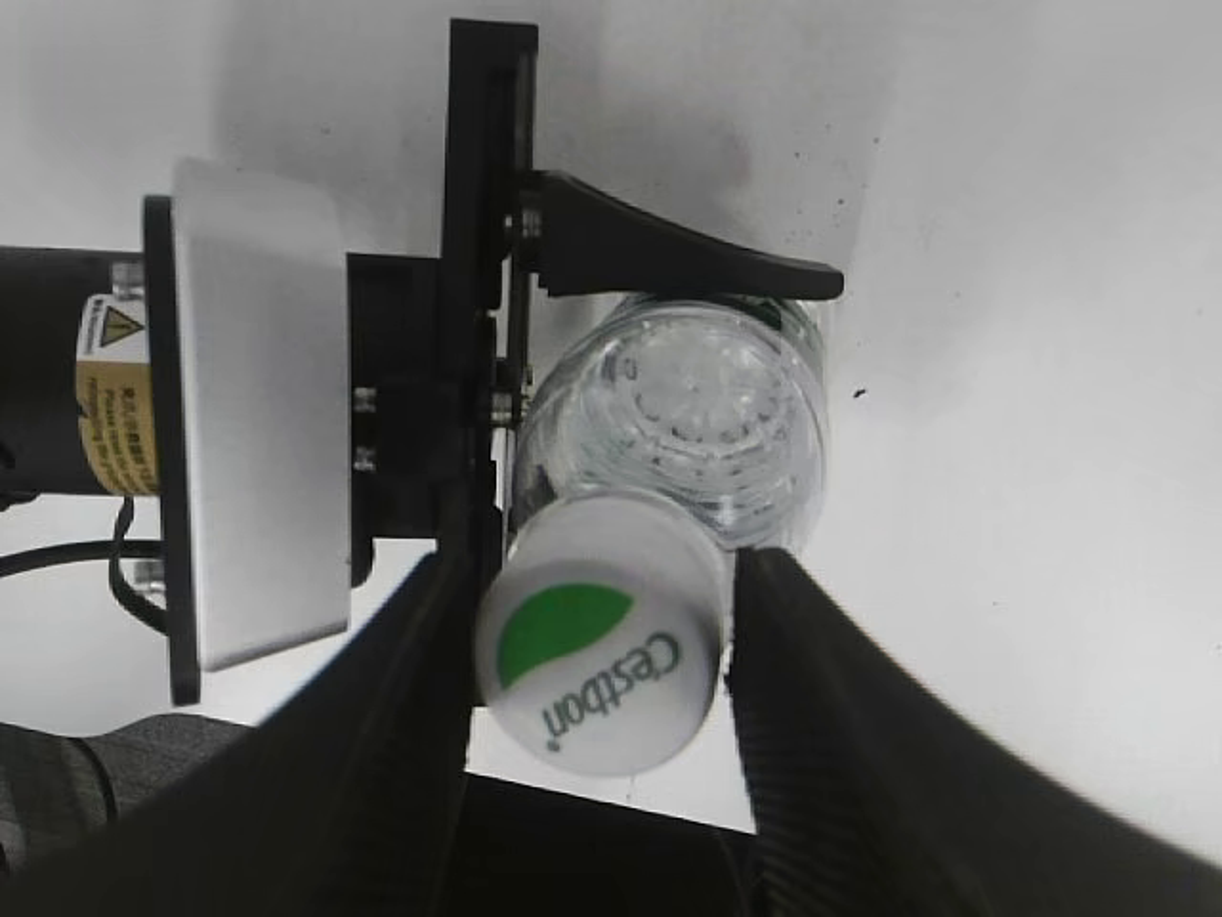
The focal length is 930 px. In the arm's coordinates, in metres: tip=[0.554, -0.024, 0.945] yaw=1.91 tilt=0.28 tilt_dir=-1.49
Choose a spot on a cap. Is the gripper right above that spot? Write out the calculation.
Cap: at (602, 660)
Where the gripper would land: (606, 620)
Gap right in the image ≈ 0.002 m
Gap up in the image ≈ -0.001 m
Image right, in the arm's axes = (cos(yaw), sin(yaw)) = (cos(1.91), sin(1.91)) = (-0.333, 0.943)
Image up, in the arm's axes = (-sin(yaw), cos(yaw)) = (-0.943, -0.333)
Move = gap right × image right + gap up × image up = 0.002 × (-0.333, 0.943) + (-0.001) × (-0.943, -0.333) = (0.000, 0.002) m
New position = tip + move = (0.554, -0.024) + (0.000, 0.002) = (0.554, -0.022) m
Distance to move = √(0.000² + 0.002²) = 0.002 m
Lined up (within 0.02 m)? 0.002 < 0.02, so yes
